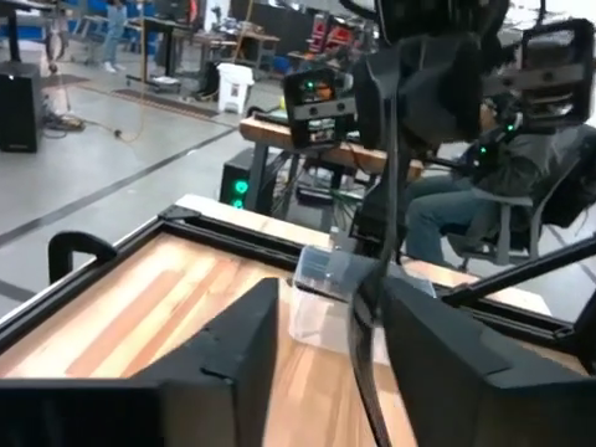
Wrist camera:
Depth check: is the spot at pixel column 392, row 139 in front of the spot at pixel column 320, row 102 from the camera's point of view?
Yes.
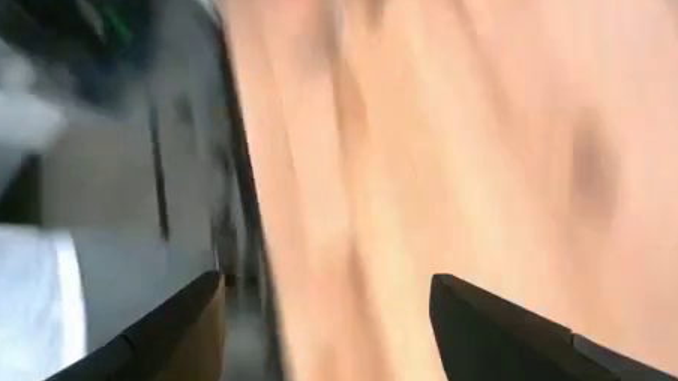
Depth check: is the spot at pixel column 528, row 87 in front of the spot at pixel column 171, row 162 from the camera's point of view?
Yes.
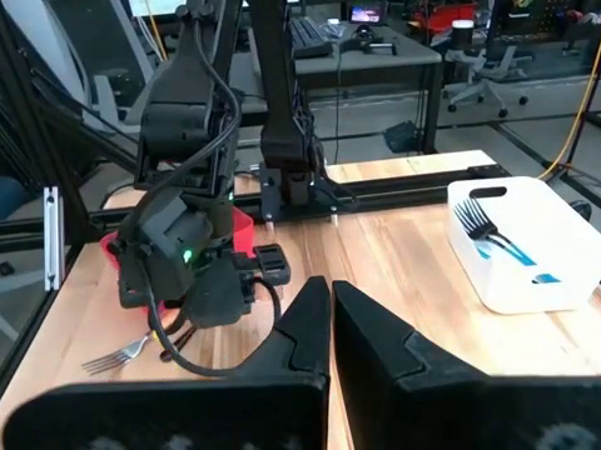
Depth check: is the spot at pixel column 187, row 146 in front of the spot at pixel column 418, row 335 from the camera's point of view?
No.
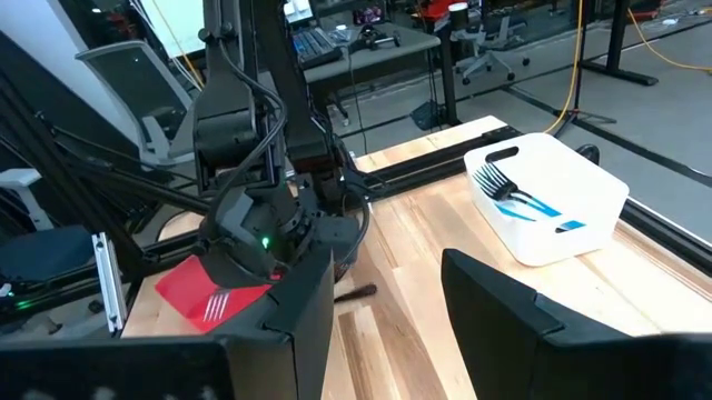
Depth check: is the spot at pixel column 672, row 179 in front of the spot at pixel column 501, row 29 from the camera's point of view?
Yes.
